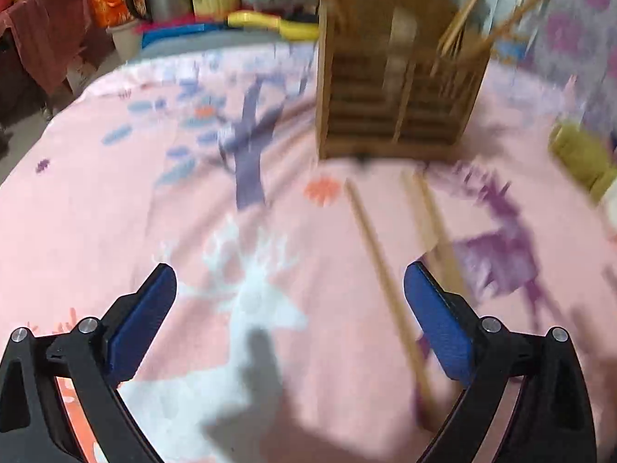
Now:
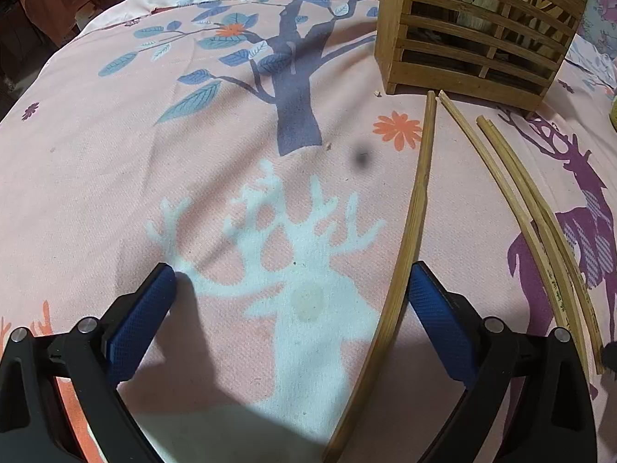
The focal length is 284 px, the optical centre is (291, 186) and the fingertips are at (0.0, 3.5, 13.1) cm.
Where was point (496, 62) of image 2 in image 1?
[406, 128]
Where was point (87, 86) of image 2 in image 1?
[92, 151]
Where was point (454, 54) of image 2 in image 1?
[368, 128]
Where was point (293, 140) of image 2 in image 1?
[246, 202]
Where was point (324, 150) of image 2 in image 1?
[267, 207]
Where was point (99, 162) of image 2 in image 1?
[110, 212]
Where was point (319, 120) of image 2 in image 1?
[264, 187]
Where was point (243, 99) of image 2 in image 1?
[213, 172]
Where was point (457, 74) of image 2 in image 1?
[374, 142]
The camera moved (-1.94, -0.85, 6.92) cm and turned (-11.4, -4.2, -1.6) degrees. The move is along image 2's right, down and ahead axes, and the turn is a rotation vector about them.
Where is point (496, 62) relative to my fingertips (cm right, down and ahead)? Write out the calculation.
In image 1: (406, 128)
Lens distortion: too large to triangulate
Depth by eye ~ 14.2 cm
Right of the camera ~ 14.0 cm
Down from the camera ~ -8.4 cm
From the fingertips = (right, down, depth) - fingertips = (14.0, -8.4, 14.2) - (0.0, 3.5, 13.1) = (14.0, -11.9, 1.1) cm
Would the fingertips close on that exact spot? no
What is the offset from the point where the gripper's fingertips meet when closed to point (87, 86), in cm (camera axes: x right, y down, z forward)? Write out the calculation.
In image 1: (92, 151)
Lens distortion: too large to triangulate
Depth by eye ~ 19.5 cm
Right of the camera ~ -18.4 cm
Down from the camera ~ -9.1 cm
From the fingertips = (right, down, depth) - fingertips = (-18.4, -9.1, 19.5) - (0.0, 3.5, 13.1) = (-18.4, -12.6, 6.4) cm
Would the fingertips close on that exact spot? no
